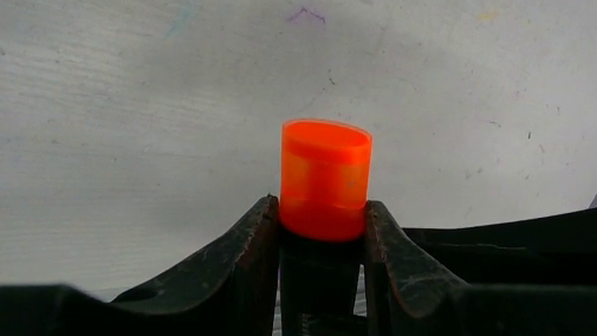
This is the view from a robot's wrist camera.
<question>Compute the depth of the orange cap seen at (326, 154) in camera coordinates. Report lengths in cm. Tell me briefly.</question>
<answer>Measured from the camera, the orange cap seen at (326, 154) is 12.4 cm away.</answer>
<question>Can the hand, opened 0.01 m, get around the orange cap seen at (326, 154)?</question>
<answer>nope</answer>
